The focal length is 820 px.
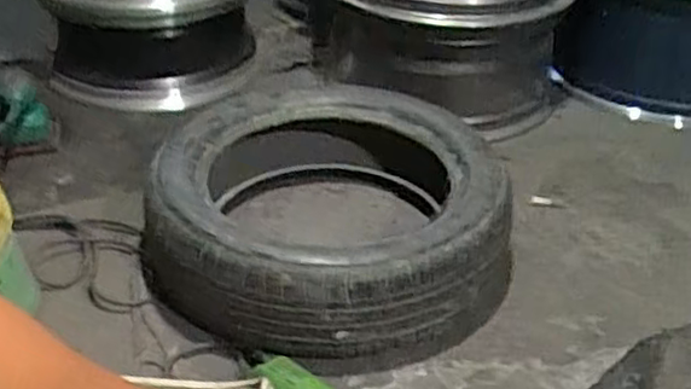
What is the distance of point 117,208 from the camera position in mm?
1278

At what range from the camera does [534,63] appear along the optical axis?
1545mm

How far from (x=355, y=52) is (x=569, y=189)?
0.52 meters

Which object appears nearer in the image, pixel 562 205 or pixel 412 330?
pixel 412 330

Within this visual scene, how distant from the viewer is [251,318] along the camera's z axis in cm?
98.2

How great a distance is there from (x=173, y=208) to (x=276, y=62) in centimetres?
87.4

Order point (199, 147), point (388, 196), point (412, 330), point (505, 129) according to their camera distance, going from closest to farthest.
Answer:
point (412, 330) → point (199, 147) → point (388, 196) → point (505, 129)

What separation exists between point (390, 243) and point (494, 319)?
0.665 feet

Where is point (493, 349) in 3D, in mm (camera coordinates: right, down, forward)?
(190, 199, 1045)

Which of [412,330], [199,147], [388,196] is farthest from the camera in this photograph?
[388,196]

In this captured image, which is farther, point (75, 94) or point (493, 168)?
point (75, 94)

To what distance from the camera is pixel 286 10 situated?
6.599 ft

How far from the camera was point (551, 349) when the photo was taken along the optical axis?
1036 mm

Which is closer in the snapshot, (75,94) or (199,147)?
(199,147)

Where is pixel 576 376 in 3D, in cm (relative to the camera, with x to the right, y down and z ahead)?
(28.1, 22.1, 99.1)

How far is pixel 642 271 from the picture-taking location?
1.19m

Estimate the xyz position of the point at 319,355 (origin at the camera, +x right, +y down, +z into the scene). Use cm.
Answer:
(-3.1, 19.4, 97.6)

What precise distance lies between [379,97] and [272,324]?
48.9cm

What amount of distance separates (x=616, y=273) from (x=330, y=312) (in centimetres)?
46.6

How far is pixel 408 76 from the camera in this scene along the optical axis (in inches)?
60.21

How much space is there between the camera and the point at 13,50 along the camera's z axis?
2197mm

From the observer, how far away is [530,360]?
3.327 feet

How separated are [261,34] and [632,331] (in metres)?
1.14
